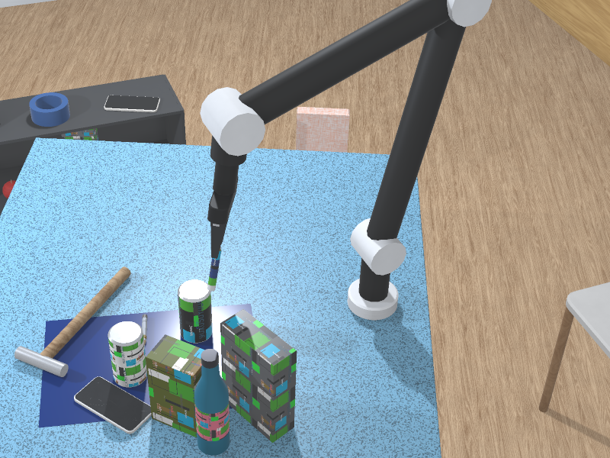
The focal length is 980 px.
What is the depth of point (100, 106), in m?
2.908
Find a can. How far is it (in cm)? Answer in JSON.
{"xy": [194, 311], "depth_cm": 194.3}
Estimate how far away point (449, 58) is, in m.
1.751
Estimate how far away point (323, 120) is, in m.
3.324
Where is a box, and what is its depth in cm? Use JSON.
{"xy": [258, 374], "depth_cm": 173.4}
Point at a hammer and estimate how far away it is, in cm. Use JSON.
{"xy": [70, 330], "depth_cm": 199.0}
